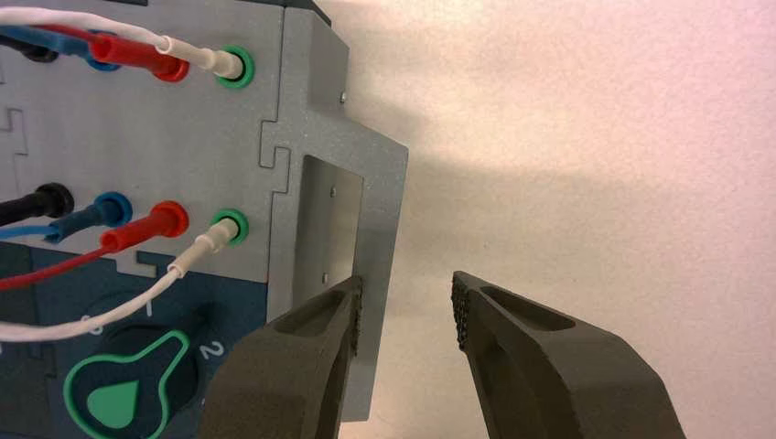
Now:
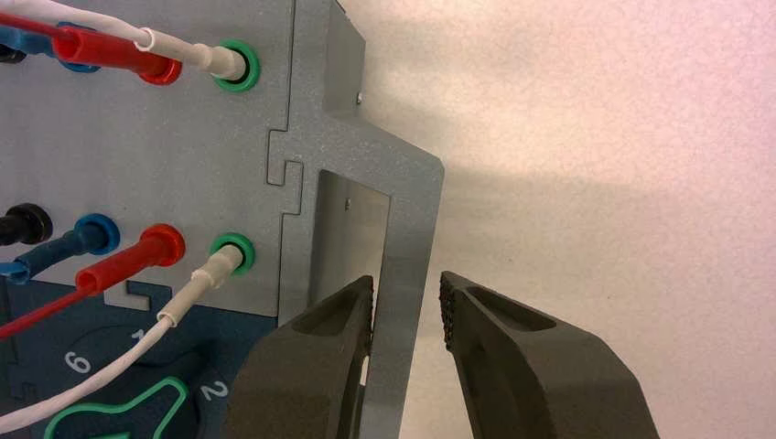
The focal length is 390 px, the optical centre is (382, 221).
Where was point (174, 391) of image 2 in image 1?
[178, 343]
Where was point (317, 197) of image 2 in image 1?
[306, 179]
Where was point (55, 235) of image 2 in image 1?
[77, 209]
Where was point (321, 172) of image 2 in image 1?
[306, 157]
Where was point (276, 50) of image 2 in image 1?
[272, 55]
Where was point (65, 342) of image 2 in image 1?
[82, 305]
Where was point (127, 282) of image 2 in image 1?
[138, 251]
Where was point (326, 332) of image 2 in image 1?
on the gripper
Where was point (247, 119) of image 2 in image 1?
[247, 112]
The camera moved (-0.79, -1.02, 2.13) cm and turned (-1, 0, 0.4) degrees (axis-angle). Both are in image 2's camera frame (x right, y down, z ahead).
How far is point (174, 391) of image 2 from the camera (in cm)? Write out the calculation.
In image 1: (178, 343)
Lens distortion: small
Corrected for the turn = (178, 343) rotated by (1, 0, -0.4) degrees = (180, 337)
Disparity in y = 337 - 391 = -54 px
Pixels from centre = 337 - 221 = 116 px
Depth = (focal length * move down - pixels from centre * move ahead) / disparity = (390 * (-1.02) - 116 * 2.13) / (-54) = (-397.8 - 247.08) / (-54) = -644.88 / (-54) = 11.9 cm
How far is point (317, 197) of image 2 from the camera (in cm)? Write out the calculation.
In image 1: (306, 179)
Lens distortion: small
Corrected for the turn = (306, 179) rotated by (1, 0, -0.4) degrees = (306, 173)
Disparity in y = 173 - 197 = -24 px
Pixels from centre = 173 - 221 = -48 px
Depth = (focal length * move down - pixels from centre * move ahead) / disparity = (390 * (-1.02) - (-48) * 2.13) / (-24) = (-397.8 - (-102.24)) / (-24) = -295.56 / (-24) = 12.3 cm
